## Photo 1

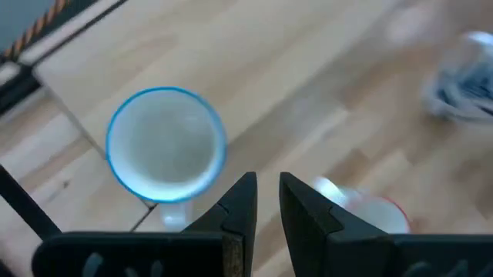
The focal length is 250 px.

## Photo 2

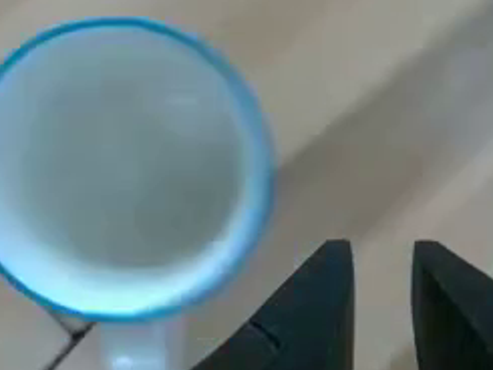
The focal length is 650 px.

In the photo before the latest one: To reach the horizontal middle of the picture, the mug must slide right.
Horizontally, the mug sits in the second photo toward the left.
